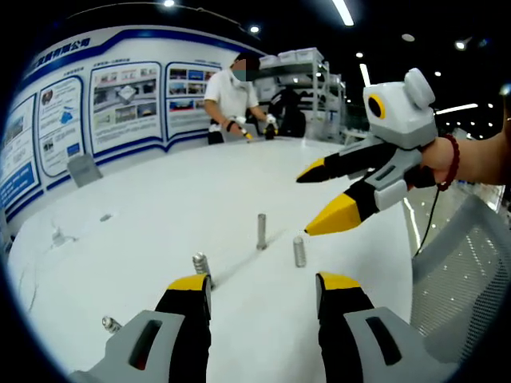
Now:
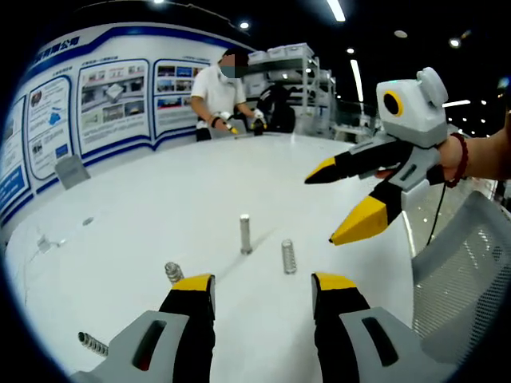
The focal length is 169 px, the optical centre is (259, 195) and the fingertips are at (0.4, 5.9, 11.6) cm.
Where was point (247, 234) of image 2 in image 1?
[262, 231]
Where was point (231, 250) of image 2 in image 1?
[246, 246]
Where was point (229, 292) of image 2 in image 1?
[243, 286]
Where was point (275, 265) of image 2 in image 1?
[287, 260]
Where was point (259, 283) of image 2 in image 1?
[272, 275]
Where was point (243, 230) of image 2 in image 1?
[259, 227]
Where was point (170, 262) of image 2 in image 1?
[196, 253]
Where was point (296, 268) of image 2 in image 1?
[306, 263]
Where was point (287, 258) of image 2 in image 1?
[298, 253]
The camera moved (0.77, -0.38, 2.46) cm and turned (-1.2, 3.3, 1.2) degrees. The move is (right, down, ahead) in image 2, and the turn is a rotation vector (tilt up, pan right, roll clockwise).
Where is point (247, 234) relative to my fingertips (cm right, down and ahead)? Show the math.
In image 1: (262, 231)
Lens distortion: small
Corrected for the turn = (262, 231) rotated by (1.2, -3.3, -1.2) degrees = (253, 227)
Parallax in y = 227 - 234 = -7 px, too small to triangulate
Depth by eye ≈ 20.8 cm
Right of the camera ≈ -1.6 cm
Down from the camera ≈ 5.0 cm
From the fingertips = (right, down, depth) - fingertips = (-1.6, 5.0, 20.8) - (0.4, 5.9, 11.6) = (-2.0, -0.9, 9.2) cm
Between the fingers? no
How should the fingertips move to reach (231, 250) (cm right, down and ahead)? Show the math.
In image 1: (246, 246)
Lens distortion: small
Corrected for the turn = (246, 246) rotated by (1.2, -3.3, -1.2) degrees = (237, 243)
Parallax in y = 243 - 250 = -7 px, too small to triangulate
Depth by eye ≈ 22.8 cm
Right of the camera ≈ -4.1 cm
Down from the camera ≈ 7.8 cm
From the fingertips = (right, down, depth) - fingertips = (-4.1, 7.8, 22.8) - (0.4, 5.9, 11.6) = (-4.5, 1.9, 11.2) cm
Between the fingers? no
